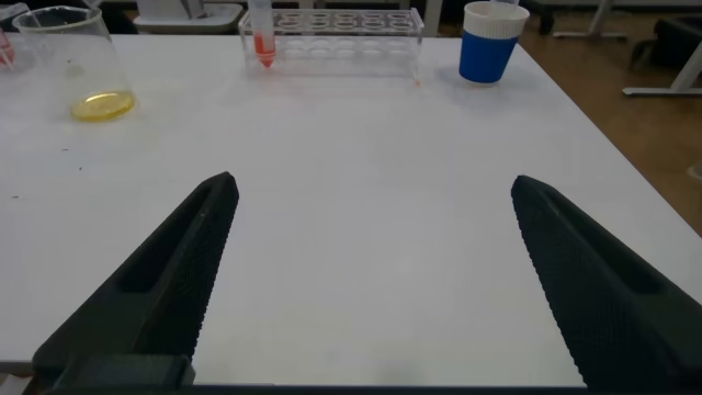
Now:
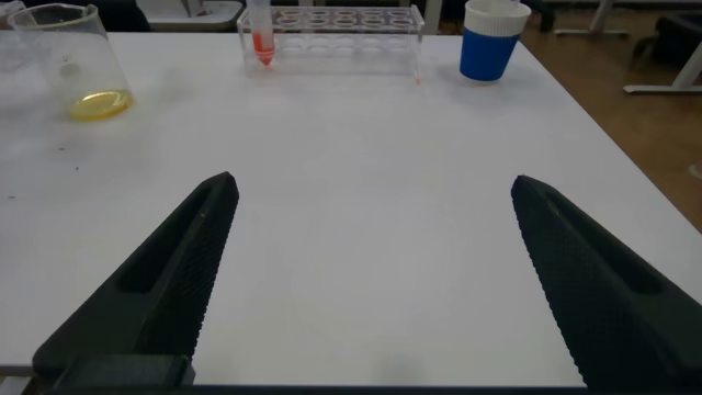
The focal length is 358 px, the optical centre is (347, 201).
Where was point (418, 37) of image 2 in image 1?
[418, 40]
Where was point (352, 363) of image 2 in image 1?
[353, 361]
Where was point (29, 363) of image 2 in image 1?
[29, 361]
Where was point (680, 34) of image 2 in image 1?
[678, 37]
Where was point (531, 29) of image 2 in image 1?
[530, 31]
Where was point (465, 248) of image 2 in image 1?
[464, 248]
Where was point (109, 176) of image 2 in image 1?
[111, 176]
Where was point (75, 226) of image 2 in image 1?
[78, 226]
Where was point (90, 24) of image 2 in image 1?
[94, 27]
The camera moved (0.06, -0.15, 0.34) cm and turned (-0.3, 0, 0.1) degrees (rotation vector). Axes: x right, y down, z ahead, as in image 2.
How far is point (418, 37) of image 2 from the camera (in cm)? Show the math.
Match in image 1: (418, 40)
Lens distortion: small
With the camera's turn undone = (418, 40) rotated by (0.3, 0, -0.1) degrees = (418, 38)
Parallax in y = 38 - 37 = 1 px, too small to triangulate
Estimated depth ≈ 45.7 cm
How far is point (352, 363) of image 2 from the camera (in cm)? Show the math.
Match in image 1: (353, 361)
Lens distortion: small
With the camera's turn undone = (353, 361) rotated by (0.3, 0, -0.1) degrees = (353, 359)
Parallax in y = 359 - 363 = -4 px, too small to triangulate
Estimated depth ≈ 22.2 cm
